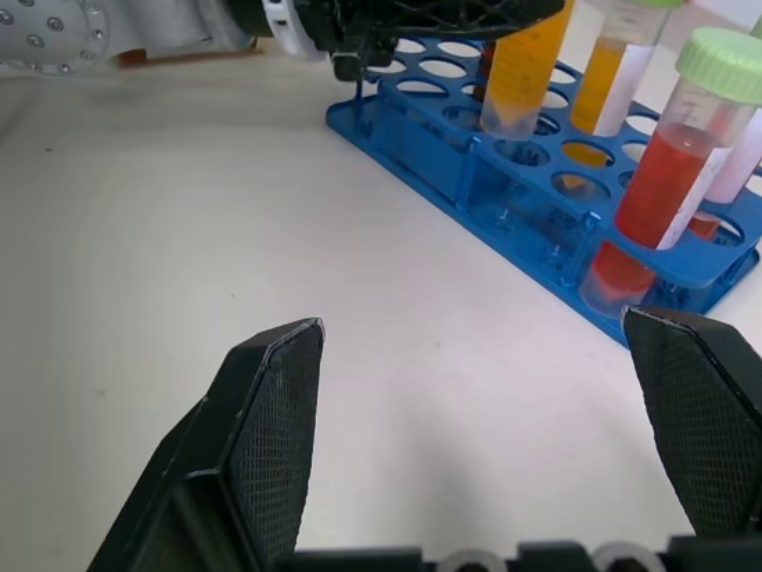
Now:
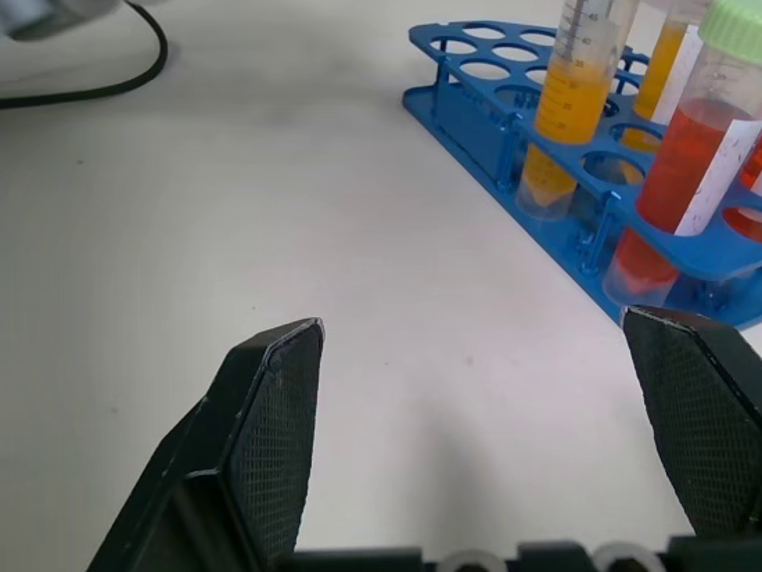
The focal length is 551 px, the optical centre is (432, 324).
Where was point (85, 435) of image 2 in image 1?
[89, 421]
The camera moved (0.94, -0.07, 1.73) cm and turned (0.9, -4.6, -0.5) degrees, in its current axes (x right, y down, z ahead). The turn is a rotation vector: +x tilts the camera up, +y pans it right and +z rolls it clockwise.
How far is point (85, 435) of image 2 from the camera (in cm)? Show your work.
Same point in image 1: (89, 421)
Lens distortion: small
Corrected for the turn = (89, 421) rotated by (-0.9, 4.6, 0.5) degrees = (146, 423)
Disparity in x = 146 - 85 = 61 px
Pixels from centre = 146 - 432 = -286 px
Depth = (focal length * move right - pixels from centre * move ahead) / disparity = (551 * 0.94 - (-286) * 1.73) / 61 = (517.94 - (-494.78)) / 61 = 1012.72 / 61 = 16.6 cm
